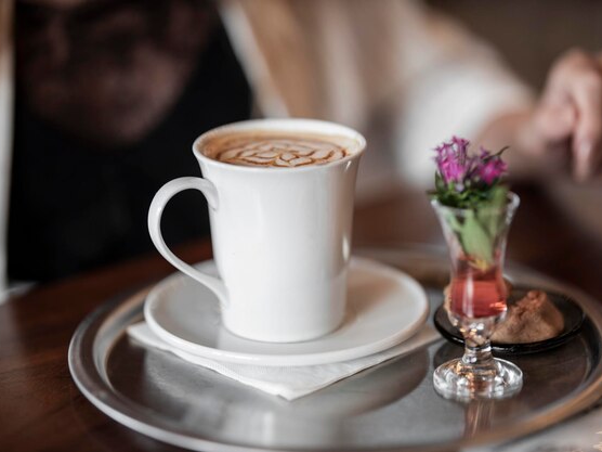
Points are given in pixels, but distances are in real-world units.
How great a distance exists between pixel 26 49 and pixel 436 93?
697 millimetres

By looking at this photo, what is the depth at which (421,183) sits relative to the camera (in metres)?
1.04

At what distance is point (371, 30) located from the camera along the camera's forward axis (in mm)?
1465

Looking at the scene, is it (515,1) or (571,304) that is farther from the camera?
(515,1)

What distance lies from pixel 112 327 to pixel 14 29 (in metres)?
0.60

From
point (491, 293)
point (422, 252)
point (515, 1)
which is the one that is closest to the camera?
point (491, 293)

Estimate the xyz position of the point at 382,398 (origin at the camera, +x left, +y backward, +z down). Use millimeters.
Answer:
(-51, -503, 108)

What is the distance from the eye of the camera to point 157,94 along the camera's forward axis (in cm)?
114

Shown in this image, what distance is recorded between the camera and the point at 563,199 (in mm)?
943

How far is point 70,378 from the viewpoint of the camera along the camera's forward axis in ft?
1.79

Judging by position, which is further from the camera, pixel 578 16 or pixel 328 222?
pixel 578 16

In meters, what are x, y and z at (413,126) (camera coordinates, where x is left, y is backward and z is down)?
(-0.20, -1.45, -0.18)

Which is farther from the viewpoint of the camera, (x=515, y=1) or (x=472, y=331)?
(x=515, y=1)

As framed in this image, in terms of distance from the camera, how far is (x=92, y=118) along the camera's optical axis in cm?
110

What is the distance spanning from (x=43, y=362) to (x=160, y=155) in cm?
60

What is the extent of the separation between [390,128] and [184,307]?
38.4 inches

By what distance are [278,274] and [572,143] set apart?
51 cm

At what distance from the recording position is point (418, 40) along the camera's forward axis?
1.46 metres

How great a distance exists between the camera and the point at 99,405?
491 mm

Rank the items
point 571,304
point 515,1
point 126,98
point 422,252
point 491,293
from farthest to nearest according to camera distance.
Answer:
point 515,1 → point 126,98 → point 422,252 → point 571,304 → point 491,293

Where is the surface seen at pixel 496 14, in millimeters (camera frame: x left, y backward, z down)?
(-631, -2588, -682)

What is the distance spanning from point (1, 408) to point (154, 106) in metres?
0.69

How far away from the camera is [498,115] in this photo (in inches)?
48.4
